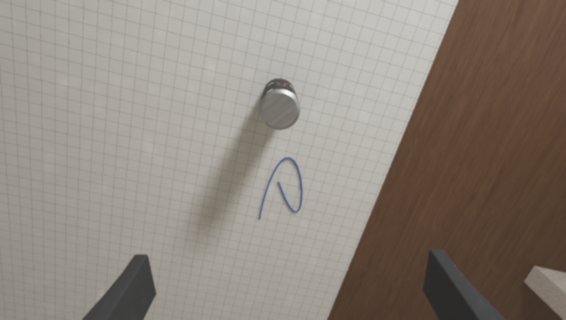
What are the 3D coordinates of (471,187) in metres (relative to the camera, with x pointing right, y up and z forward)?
(0.786, -0.113, 1.291)

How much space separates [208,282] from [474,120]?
1.119 metres

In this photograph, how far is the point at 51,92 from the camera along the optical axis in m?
0.512

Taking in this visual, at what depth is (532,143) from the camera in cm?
122.6

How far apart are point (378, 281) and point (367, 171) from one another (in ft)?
3.554

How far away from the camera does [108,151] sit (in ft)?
1.806

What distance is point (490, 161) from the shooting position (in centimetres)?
125.1

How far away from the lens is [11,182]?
56.8 cm

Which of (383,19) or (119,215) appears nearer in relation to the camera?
(383,19)

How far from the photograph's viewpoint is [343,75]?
51.0cm

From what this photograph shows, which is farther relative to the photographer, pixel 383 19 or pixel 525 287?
pixel 525 287

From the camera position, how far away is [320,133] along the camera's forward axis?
0.545 metres

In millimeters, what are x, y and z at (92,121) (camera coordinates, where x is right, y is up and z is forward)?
(-327, 67, 530)

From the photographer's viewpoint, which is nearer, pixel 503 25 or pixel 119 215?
pixel 119 215

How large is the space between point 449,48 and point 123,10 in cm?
105.2

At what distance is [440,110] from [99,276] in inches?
46.91

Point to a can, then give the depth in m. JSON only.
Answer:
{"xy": [279, 105], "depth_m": 0.392}

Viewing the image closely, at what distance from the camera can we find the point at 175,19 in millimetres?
476
